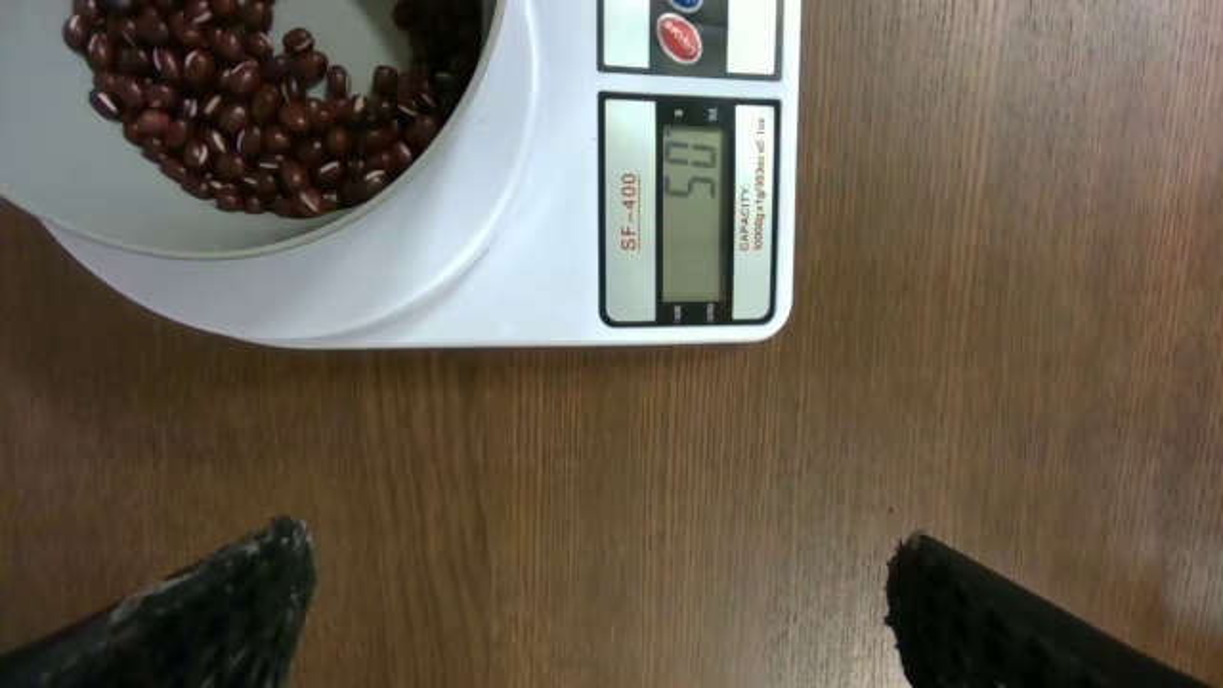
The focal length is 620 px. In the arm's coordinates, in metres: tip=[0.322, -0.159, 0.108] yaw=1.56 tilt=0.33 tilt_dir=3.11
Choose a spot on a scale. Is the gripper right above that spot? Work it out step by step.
Scale: pixel (583, 228)
Where the gripper would land: (607, 401)
Error right in the image ≈ -0.007 m
Error up in the image ≈ 0.057 m
Image right, in the arm's axes = (cos(yaw), sin(yaw)) = (cos(1.56), sin(1.56)) = (0.011, 1.000)
Image up, in the arm's axes = (-sin(yaw), cos(yaw)) = (-1.000, 0.011)
Move = error right × image right + error up × image up = -0.007 × (0.011, 1.000) + 0.057 × (-1.000, 0.011) = (-0.057, -0.006) m
New position = tip + move = (0.322, -0.159) + (-0.057, -0.006) = (0.265, -0.165) m
Length of the move = √((-0.057)² + (-0.006)²) = 0.057 m
Lined up (within 0.02 m)? 0.057 ≥ 0.02, so no
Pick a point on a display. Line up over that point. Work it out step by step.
Display: pixel (694, 144)
Where the gripper would land: (607, 401)
Error right in the image ≈ 0.026 m
Error up in the image ≈ 0.083 m
Image right, in the arm's axes = (cos(yaw), sin(yaw)) = (cos(1.56), sin(1.56)) = (0.011, 1.000)
Image up, in the arm's axes = (-sin(yaw), cos(yaw)) = (-1.000, 0.011)
Move = error right × image right + error up × image up = 0.026 × (0.011, 1.000) + 0.083 × (-1.000, 0.011) = (-0.083, 0.027) m
New position = tip + move = (0.322, -0.159) + (-0.083, 0.027) = (0.239, -0.132) m
Length of the move = √((-0.083)² + 0.027²) = 0.087 m
Lined up to begin with (within 0.02 m)? 0.087 ≥ 0.02, so no
